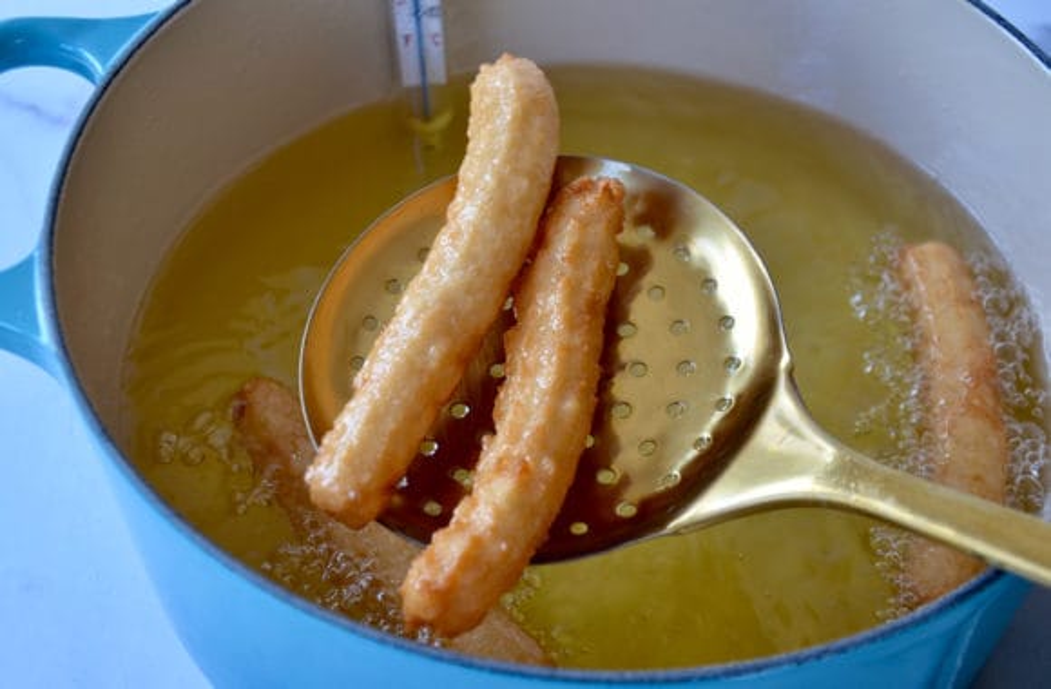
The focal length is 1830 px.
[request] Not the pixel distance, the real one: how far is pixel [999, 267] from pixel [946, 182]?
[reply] Around 1.4 inches
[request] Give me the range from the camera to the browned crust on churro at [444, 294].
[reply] Around 16.9 inches
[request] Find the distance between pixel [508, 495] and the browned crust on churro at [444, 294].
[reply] Around 2.2 inches
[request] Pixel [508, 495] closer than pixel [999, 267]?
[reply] Yes
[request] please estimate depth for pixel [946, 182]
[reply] Around 20.9 inches
